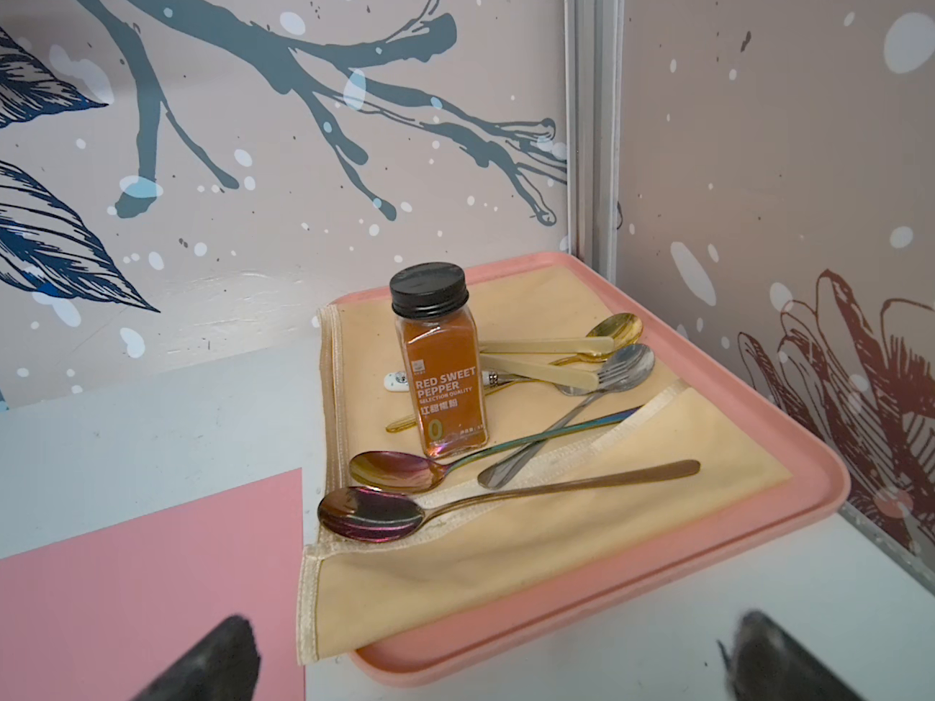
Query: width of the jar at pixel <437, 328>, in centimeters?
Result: 4.2 cm or so.
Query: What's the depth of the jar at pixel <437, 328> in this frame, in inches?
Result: Close to 10.2 in.
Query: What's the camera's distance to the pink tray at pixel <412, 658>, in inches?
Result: Approximately 8.0 in.
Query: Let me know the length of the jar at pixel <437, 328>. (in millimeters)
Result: 109 mm end to end.
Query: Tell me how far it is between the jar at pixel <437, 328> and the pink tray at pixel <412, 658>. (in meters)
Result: It's about 0.144 m.
